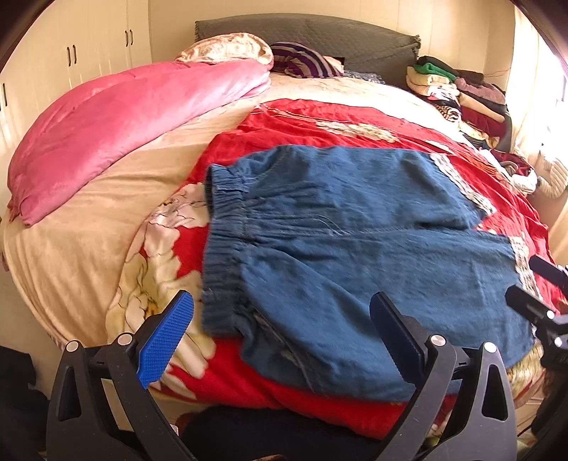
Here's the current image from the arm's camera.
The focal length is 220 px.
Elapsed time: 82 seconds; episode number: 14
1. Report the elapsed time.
The elapsed time is 82 seconds.
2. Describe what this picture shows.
A bed with a red floral bedspread has a dark blue garment or cloth spread out on it, with a rolled pink quilt to the left, a stack of folded clothes at the back right, and black and blue gripper parts in the foreground.
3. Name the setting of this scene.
It is a bedroom.
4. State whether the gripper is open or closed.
It is open.
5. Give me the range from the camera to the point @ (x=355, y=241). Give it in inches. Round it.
8 inches
